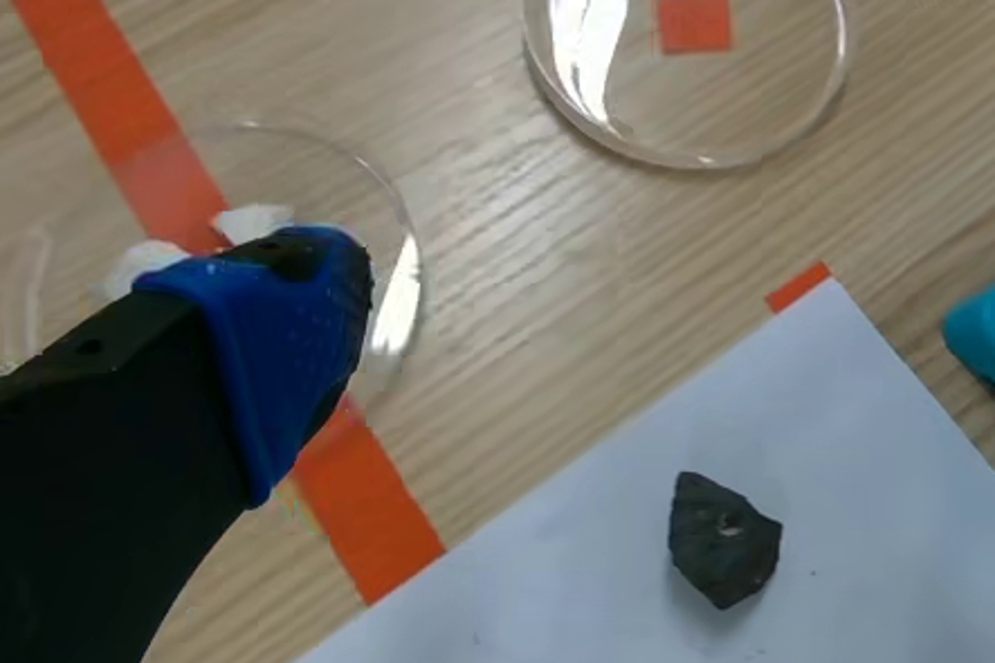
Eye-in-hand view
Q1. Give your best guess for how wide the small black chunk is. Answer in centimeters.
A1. 2.6 cm

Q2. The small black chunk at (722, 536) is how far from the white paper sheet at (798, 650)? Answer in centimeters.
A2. 3.5 cm

